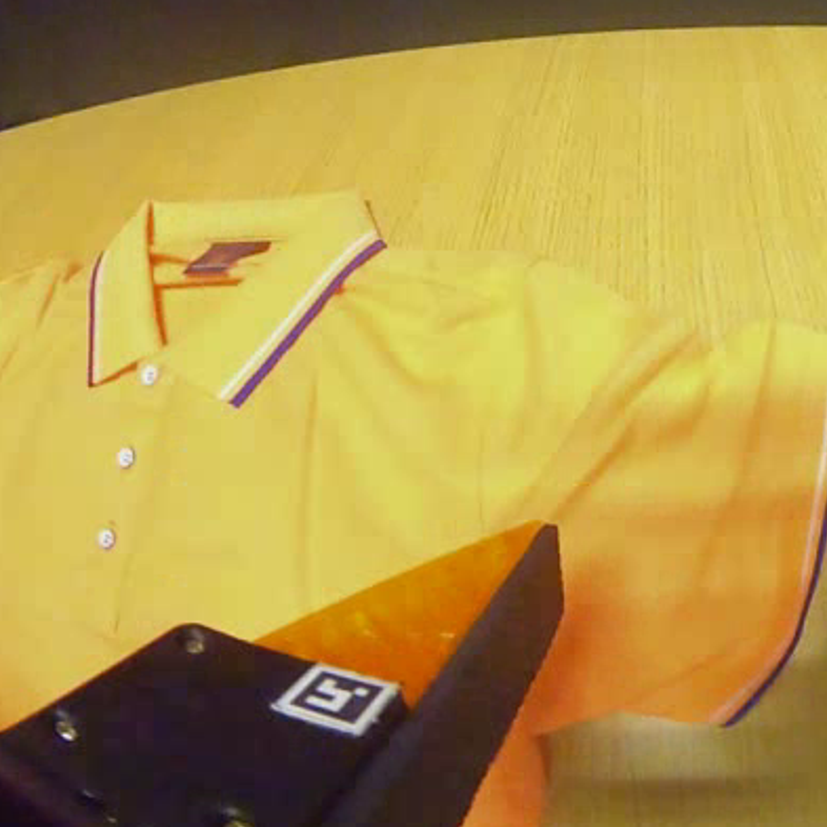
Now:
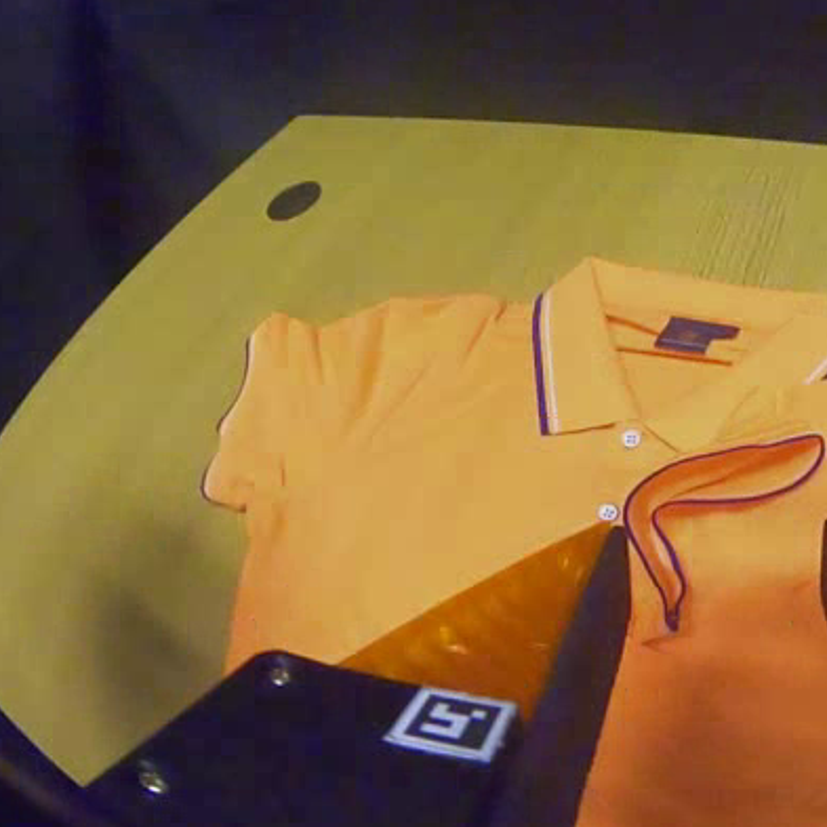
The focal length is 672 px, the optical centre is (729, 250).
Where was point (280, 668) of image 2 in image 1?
on the gripper
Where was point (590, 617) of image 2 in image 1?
on the gripper
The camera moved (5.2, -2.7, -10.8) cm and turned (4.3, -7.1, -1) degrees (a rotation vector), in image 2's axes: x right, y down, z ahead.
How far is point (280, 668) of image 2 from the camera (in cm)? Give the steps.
Same point in image 1: it moves with the camera, so can't triangulate
Estimated depth ≈ 6.2 cm
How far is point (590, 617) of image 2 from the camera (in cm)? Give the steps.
Same point in image 1: it moves with the camera, so can't triangulate
Estimated depth ≈ 10.4 cm
